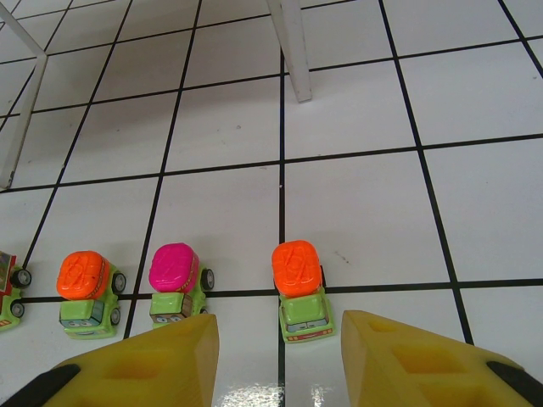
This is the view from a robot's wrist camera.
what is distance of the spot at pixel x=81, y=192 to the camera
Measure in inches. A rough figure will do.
11 in

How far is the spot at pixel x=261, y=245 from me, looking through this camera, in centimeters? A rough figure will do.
23 cm

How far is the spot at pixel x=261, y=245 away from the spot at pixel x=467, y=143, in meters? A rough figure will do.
0.16 m

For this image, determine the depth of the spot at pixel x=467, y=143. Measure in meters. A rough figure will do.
0.23 m

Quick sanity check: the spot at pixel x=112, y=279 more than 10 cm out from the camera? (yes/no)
yes

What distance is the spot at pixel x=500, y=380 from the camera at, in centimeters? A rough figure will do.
6 cm

